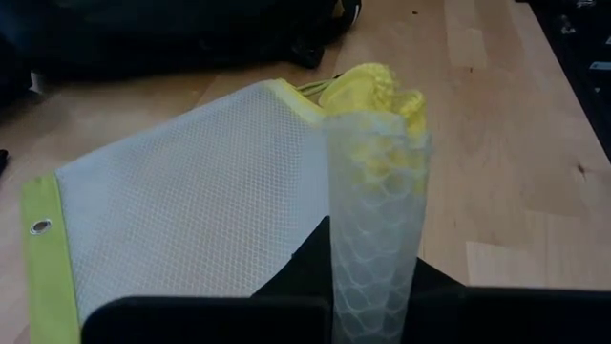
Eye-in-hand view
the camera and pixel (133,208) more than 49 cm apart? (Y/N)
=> N
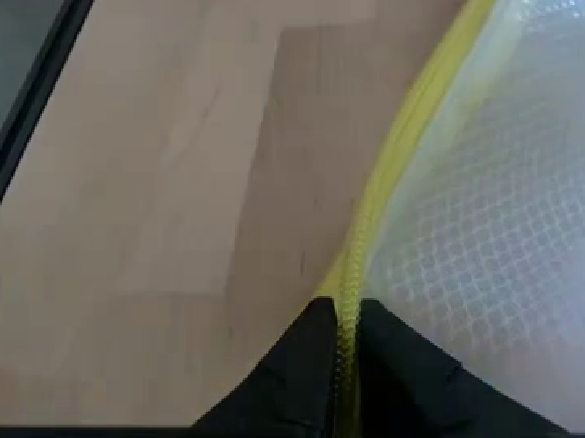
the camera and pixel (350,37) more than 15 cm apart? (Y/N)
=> Y
